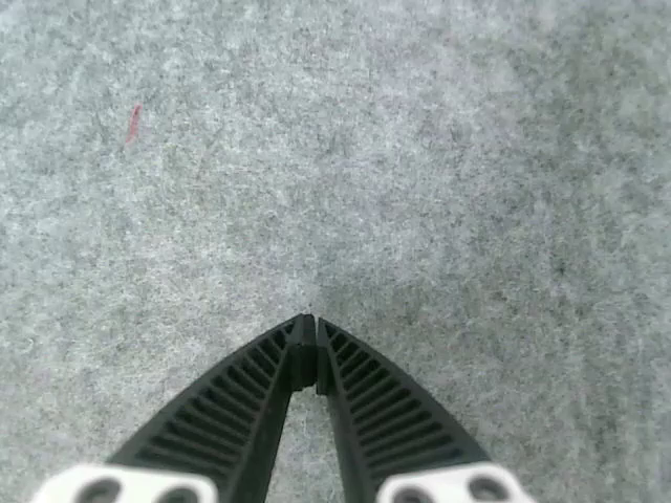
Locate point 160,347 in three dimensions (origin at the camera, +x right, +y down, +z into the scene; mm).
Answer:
(-55, 28, 141)

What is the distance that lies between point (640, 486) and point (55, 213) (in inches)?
7.44

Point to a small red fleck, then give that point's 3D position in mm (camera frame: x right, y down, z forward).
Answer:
(134,121), at (-66, -41, 149)

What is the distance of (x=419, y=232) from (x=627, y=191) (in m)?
0.06

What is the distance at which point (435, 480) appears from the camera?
73 millimetres

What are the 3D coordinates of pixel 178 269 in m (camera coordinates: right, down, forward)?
(-0.050, 0.005, 0.143)

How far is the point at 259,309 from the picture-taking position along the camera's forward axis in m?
0.14

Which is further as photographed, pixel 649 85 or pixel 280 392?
pixel 649 85

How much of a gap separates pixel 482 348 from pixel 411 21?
10.3cm

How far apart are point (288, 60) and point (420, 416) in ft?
0.37

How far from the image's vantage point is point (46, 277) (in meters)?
0.14

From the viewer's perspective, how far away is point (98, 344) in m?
0.14

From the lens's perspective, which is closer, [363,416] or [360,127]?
[363,416]

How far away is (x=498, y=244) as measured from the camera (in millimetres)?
139

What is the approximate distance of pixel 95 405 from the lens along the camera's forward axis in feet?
0.46

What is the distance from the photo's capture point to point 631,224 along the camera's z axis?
0.455 ft

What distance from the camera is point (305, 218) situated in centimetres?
14.2

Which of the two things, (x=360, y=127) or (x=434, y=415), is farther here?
(x=360, y=127)
